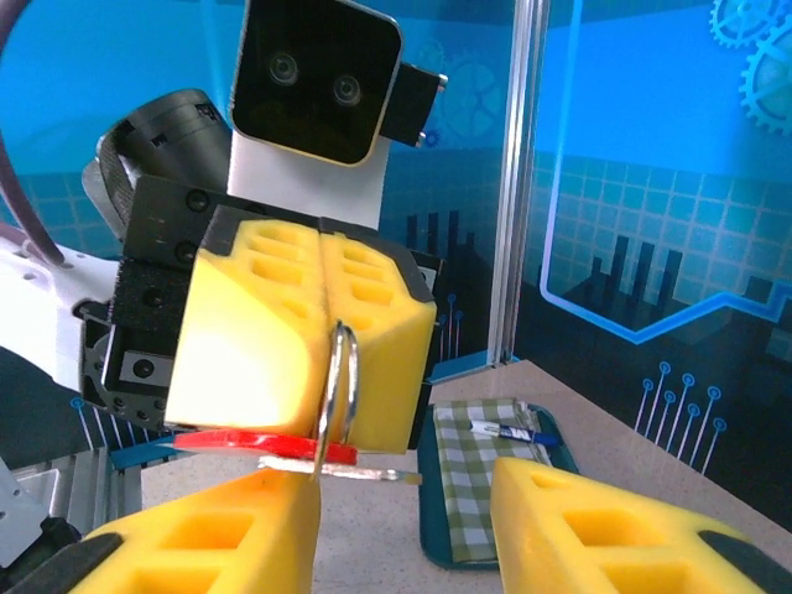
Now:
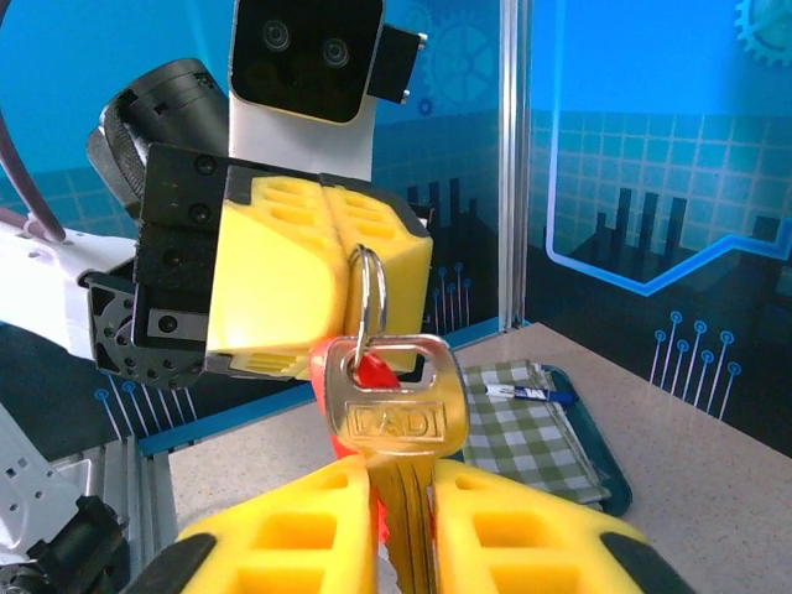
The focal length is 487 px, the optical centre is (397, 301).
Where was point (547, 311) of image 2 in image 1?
[536, 349]
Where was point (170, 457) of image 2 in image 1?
[142, 473]
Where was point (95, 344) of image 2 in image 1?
[83, 376]
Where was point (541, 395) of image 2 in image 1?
[526, 436]
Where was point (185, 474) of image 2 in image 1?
[156, 493]
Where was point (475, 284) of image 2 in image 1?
[467, 316]
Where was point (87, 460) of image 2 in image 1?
[54, 470]
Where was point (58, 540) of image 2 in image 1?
[17, 563]
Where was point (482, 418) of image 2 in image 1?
[464, 456]
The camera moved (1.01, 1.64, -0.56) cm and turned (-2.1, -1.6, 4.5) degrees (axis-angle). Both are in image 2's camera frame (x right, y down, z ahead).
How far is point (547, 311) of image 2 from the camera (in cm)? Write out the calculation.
Match in image 1: (536, 349)
Lens distortion: small
With the camera's turn undone = (536, 349) rotated by (2.1, 1.6, -4.5) degrees = (553, 320)
Shift in y = 320 - 311 = 9 px, too small to triangulate
Depth ≈ 95.0 cm
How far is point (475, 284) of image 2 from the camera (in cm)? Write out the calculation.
Match in image 1: (467, 316)
Lens distortion: small
With the camera's turn undone = (467, 316) rotated by (2.1, 1.6, -4.5) degrees = (481, 292)
Shift in y = 292 - 284 = 8 px, too small to triangulate
Depth ≈ 97.8 cm
